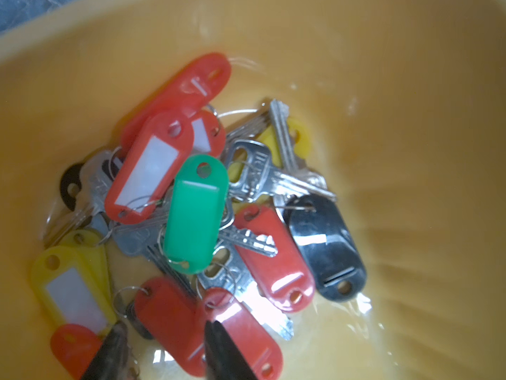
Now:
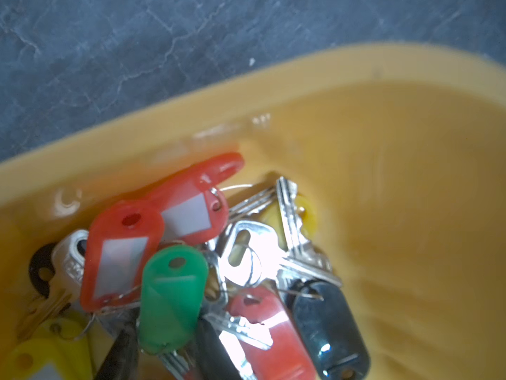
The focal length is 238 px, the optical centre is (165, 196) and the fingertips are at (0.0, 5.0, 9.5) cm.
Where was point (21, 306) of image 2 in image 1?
[49, 221]
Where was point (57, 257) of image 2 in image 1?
[84, 174]
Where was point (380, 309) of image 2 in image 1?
[374, 218]
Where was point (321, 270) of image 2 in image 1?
[315, 186]
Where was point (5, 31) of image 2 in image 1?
out of view
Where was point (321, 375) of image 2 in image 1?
[319, 287]
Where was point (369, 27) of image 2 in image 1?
out of view
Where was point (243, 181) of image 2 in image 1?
[238, 107]
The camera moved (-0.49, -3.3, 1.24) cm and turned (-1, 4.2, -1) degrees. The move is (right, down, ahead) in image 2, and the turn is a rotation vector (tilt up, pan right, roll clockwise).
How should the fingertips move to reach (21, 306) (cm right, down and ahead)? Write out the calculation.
Match in image 1: (49, 221)
Lens distortion: small
Without the rotation = (49, 221) rotated by (1, -4.2, 1) degrees = (26, 215)
Parallax in y = 215 - 306 = -91 px
Pixels from centre = 215 - 196 = 19 px
Depth = (focal length * move down - pixels from centre * move ahead) / parallax = (238 * (-3.3) - 19 * 1.24) / (-91) = (-785.4 - 23.56) / (-91) = -808.96 / (-91) = 8.9 cm
Right of the camera ~ -5.4 cm
Down from the camera ~ 3.9 cm
From the fingertips = (right, down, depth) - fingertips = (-5.4, 3.9, 8.9) - (0.0, 5.0, 9.5) = (-5.4, -1.1, -0.6) cm
Between the fingers? no
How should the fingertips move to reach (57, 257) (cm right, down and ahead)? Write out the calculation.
Match in image 1: (84, 174)
Lens distortion: small
Without the rotation = (84, 174) rotated by (1, -4.2, 1) degrees = (64, 168)
Parallax in y = 168 - 257 = -89 px
Pixels from centre = 168 - 196 = -28 px
Depth = (focal length * move down - pixels from centre * move ahead) / parallax = (238 * (-3.3) - (-28) * 1.24) / (-89) = (-785.4 - (-34.72)) / (-89) = -750.68 / (-89) = 8.4 cm
Right of the camera ~ -3.8 cm
Down from the camera ~ 2.0 cm
From the fingertips = (right, down, depth) - fingertips = (-3.8, 2.0, 8.4) - (0.0, 5.0, 9.5) = (-3.8, -3.0, -1.1) cm
Between the fingers? no
